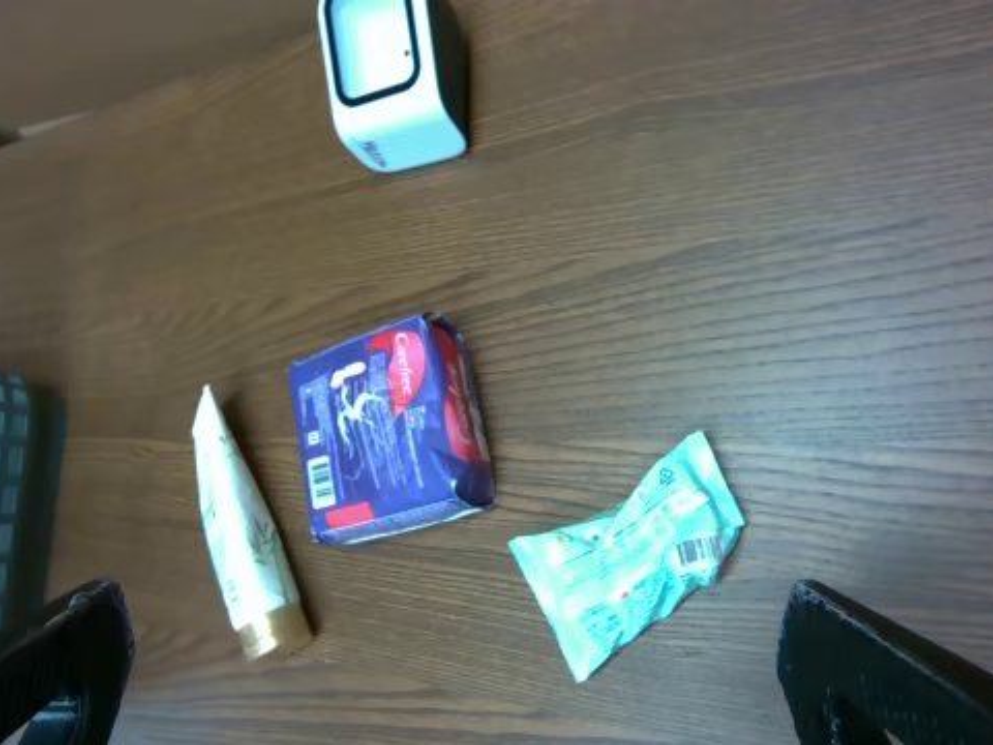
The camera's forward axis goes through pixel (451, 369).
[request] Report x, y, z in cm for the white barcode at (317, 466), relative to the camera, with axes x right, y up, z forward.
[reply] (-9.0, -6.6, 45.1)
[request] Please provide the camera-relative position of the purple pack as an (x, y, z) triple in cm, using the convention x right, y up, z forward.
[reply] (-3.4, -5.3, 41.7)
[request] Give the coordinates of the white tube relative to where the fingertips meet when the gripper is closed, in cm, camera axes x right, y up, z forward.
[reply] (-13.8, -12.0, 38.3)
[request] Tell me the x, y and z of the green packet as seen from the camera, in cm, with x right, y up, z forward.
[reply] (9.2, -11.1, 37.3)
